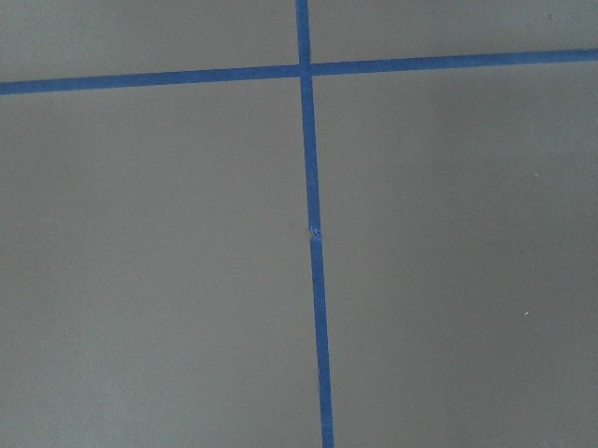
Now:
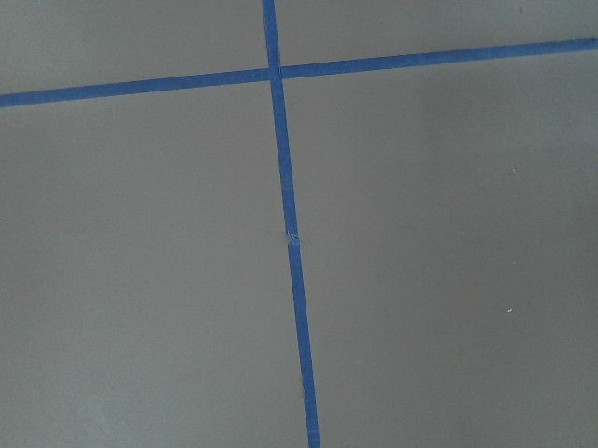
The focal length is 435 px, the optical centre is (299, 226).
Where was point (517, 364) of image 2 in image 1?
[530, 366]
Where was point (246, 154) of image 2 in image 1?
[273, 148]
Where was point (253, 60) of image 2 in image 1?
[284, 56]
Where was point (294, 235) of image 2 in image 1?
[317, 230]
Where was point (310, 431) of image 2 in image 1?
[324, 424]
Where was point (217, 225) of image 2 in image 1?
[241, 217]
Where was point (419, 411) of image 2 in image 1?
[432, 408]
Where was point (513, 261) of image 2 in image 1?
[531, 265]
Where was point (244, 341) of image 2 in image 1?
[263, 332]
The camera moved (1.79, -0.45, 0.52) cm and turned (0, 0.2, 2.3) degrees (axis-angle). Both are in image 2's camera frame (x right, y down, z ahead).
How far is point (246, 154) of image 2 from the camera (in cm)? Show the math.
Same point in image 1: (273, 148)
Lens distortion: small
Corrected for the turn = (273, 148) rotated by (0, -0.2, -2.3) degrees = (268, 149)
Parallax in x = 268 - 246 = 22 px
Pixels from centre = 268 - 299 = -31 px
Depth = (focal length × move right - pixels from centre × move ahead) / parallax = (435 × 1.79 - (-31) × 0.52) / 22 = (778.65 - (-16.12)) / 22 = 794.77 / 22 = 36.1 cm
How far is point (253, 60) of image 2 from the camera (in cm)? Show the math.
Same point in image 1: (284, 56)
Lens distortion: small
Corrected for the turn = (284, 56) rotated by (0, -0.2, -2.3) degrees = (276, 57)
Parallax in x = 276 - 253 = 23 px
Pixels from centre = 276 - 299 = -23 px
Depth = (focal length × move right - pixels from centre × move ahead) / parallax = (435 × 1.79 - (-23) × 0.52) / 23 = (778.65 - (-11.96)) / 23 = 790.61 / 23 = 34.4 cm
